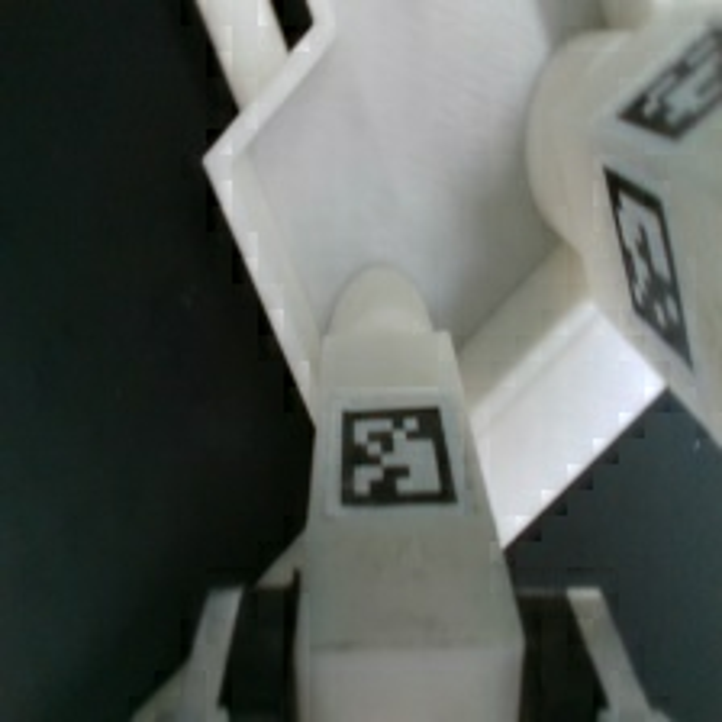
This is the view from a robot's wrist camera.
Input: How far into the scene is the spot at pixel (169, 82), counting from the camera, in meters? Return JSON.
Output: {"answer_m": 0.141}
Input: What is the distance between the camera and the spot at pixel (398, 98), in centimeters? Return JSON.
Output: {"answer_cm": 14.4}
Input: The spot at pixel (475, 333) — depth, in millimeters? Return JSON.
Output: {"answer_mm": 158}
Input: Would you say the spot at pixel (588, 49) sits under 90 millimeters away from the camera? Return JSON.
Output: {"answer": false}
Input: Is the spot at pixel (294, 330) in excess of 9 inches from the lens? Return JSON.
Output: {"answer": false}
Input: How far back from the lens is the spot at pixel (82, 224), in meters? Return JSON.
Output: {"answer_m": 0.147}
